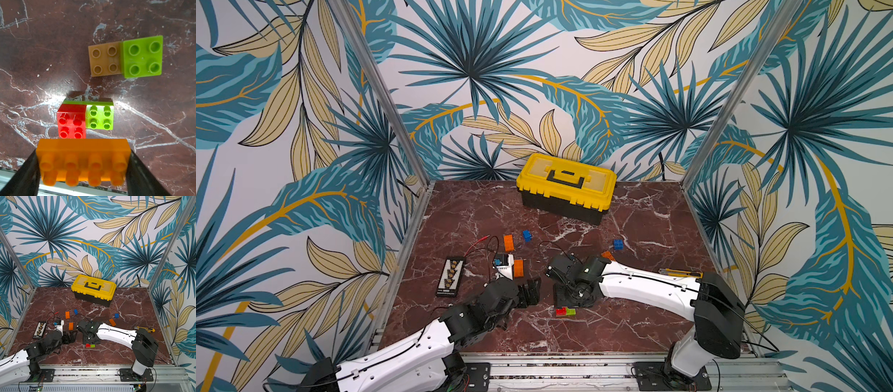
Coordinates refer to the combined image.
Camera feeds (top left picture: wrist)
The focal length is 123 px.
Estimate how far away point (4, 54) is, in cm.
15.5
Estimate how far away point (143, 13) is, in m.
0.12
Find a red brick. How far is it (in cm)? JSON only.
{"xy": [71, 121], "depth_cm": 13.8}
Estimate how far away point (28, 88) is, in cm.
16.4
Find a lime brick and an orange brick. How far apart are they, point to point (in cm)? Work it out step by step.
Lime brick: pixel (100, 117), depth ≈ 15.0 cm
Orange brick: pixel (83, 147), depth ≈ 8.4 cm
Gap across the image ≈ 2.1 cm
Depth gap = 15.0 - 8.4 = 6.6 cm
Distance = √(gap across the image² + depth gap²) = √(2.1² + 6.6²) = 6.9 cm
